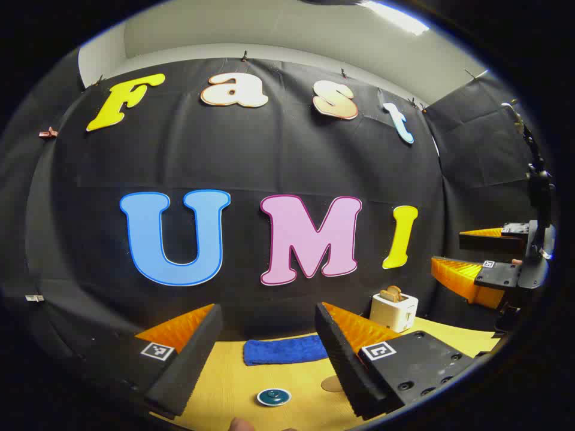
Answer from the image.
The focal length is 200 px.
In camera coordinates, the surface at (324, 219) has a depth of 59.8 cm.
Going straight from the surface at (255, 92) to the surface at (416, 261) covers 102.8 cm.
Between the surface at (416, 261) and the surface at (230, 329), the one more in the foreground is the surface at (230, 329).
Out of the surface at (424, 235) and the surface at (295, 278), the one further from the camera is the surface at (424, 235).
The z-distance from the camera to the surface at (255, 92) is 55.5 cm.
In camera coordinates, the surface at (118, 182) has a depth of 39.6 cm.
